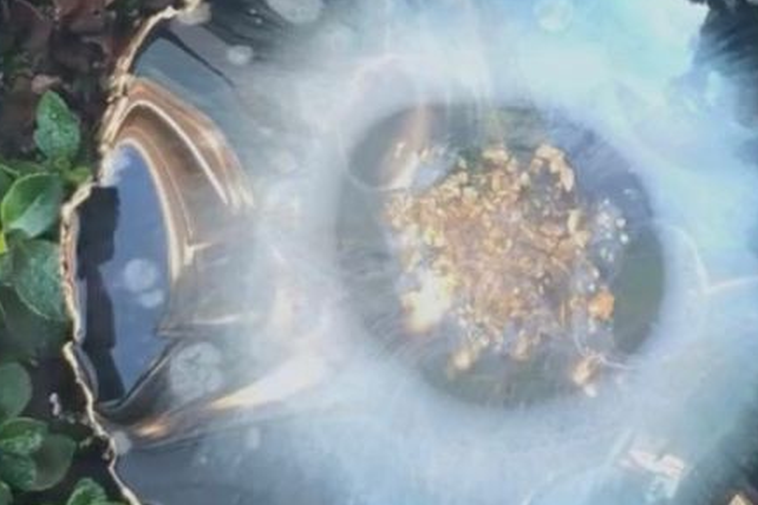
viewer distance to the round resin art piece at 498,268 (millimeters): 608
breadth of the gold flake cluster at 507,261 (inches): 2.8
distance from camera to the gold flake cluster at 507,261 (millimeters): 608
